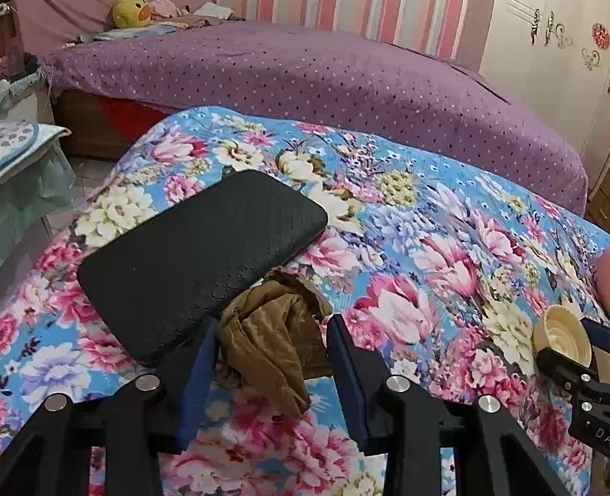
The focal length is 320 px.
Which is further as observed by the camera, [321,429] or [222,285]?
[222,285]

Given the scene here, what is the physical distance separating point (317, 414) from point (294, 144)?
0.238 meters

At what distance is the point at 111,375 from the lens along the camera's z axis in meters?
0.120

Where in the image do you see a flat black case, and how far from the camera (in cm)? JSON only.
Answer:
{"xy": [195, 259], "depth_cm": 16.5}

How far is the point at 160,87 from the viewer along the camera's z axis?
797 mm

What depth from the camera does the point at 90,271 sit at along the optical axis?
0.144m

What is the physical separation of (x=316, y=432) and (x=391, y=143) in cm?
30.0

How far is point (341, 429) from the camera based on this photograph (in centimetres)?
12.7

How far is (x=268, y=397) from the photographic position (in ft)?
0.356

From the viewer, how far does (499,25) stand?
56.10 inches

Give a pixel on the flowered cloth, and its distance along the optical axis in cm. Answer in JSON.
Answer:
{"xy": [415, 249], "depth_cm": 22.2}

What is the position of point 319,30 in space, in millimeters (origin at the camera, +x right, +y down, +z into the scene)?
(129, -1380, 1680)

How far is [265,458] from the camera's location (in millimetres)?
111

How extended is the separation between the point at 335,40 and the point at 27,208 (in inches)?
59.12

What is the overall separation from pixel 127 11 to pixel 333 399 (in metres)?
1.793

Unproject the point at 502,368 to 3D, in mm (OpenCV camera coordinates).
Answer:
(127, 75, 162)

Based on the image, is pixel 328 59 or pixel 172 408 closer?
pixel 172 408

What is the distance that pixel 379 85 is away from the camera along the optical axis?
764 millimetres

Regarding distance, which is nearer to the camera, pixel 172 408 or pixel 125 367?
pixel 172 408

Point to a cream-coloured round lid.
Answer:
[561,341]
